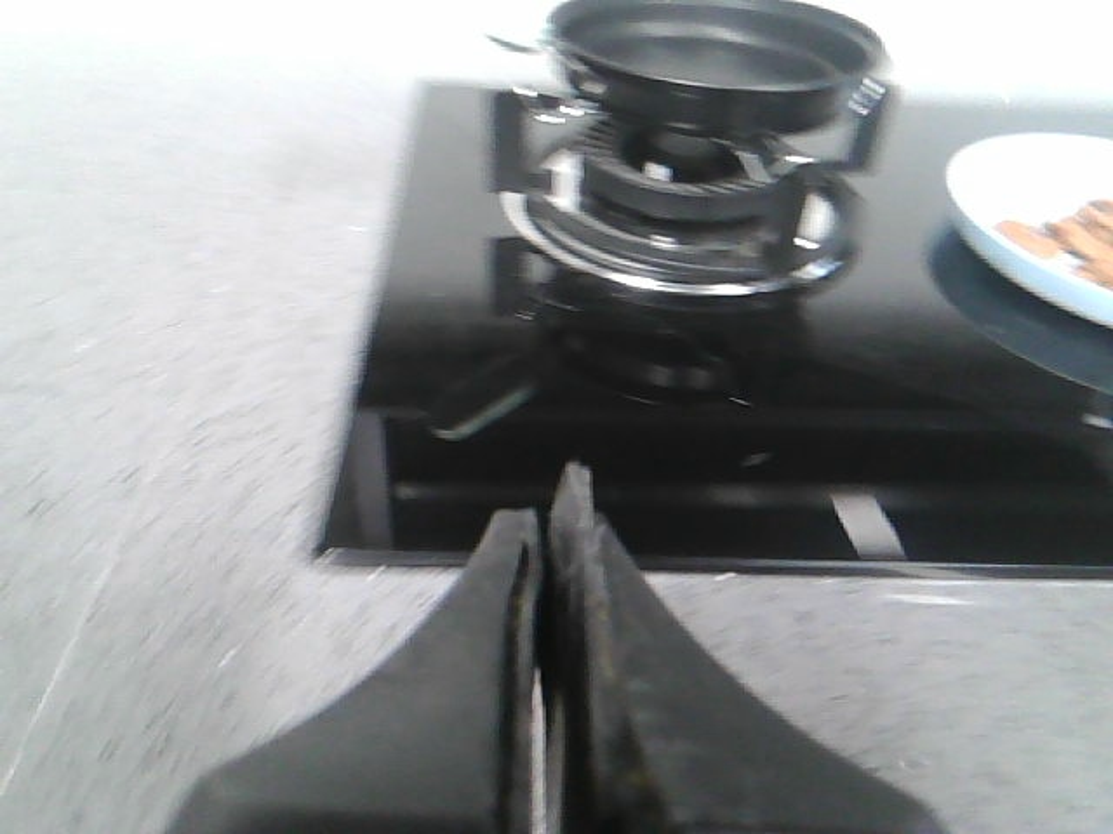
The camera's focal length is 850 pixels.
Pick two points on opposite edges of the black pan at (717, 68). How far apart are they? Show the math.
Real size ≈ 14.3 cm
Opposite edges: (564, 68), (872, 68)
Size in pixels = 872 − 564 = 308 px
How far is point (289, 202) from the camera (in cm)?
44.3
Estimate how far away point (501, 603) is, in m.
0.094
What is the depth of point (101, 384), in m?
0.320
